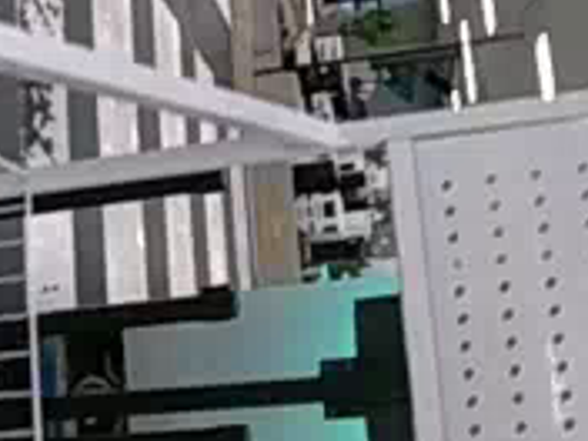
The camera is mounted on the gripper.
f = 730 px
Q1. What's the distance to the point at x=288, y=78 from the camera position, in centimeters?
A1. 826.5 centimeters

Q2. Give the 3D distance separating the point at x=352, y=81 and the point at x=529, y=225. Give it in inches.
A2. 373.8 inches

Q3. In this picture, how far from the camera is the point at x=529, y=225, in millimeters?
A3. 442 millimeters

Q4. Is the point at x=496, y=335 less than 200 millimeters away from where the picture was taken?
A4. No

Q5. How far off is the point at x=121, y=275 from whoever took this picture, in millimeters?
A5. 3533 millimeters

